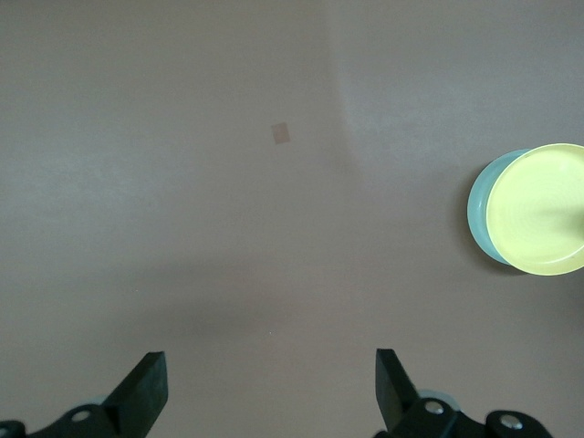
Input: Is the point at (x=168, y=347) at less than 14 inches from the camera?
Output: no
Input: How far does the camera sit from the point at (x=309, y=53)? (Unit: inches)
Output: around 21 inches
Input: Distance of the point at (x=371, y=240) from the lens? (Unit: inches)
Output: around 22 inches
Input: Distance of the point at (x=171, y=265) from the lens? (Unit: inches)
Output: around 22 inches
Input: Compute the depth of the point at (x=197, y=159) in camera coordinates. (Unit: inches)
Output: around 22 inches
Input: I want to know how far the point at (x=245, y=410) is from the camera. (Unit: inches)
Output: around 23 inches
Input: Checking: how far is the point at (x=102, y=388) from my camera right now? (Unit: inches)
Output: around 23 inches
